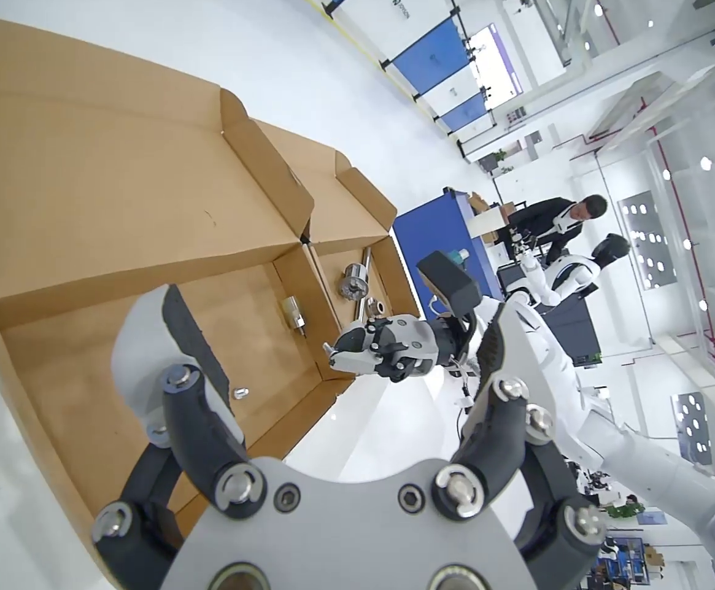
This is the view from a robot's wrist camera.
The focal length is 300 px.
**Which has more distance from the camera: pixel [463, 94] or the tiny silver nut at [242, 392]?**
pixel [463, 94]

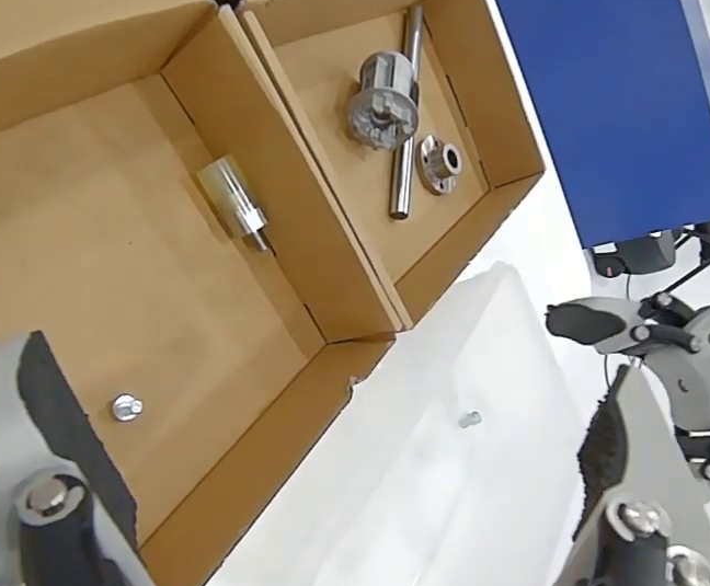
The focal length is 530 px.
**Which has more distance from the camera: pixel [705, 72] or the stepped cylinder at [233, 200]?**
pixel [705, 72]

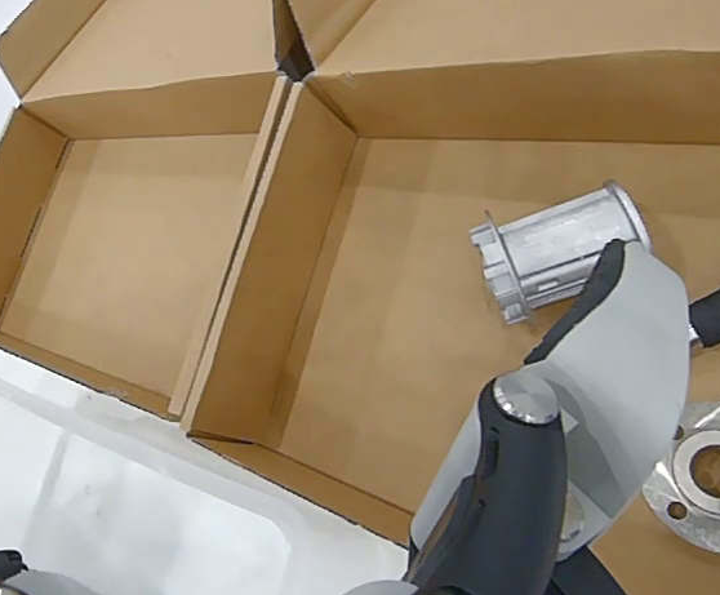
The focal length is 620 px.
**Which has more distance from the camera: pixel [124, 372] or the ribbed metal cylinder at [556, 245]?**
pixel [124, 372]

